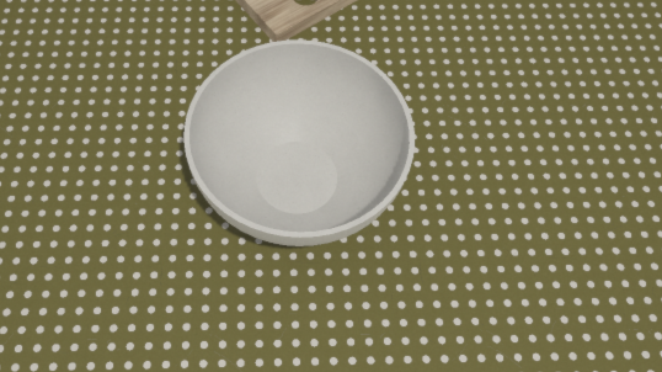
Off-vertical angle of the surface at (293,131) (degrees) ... 54
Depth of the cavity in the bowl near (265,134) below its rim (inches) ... 4
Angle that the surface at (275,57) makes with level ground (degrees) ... 81
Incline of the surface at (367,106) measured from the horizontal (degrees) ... 61
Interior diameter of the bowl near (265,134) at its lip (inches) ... 8
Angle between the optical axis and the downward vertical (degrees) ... 27
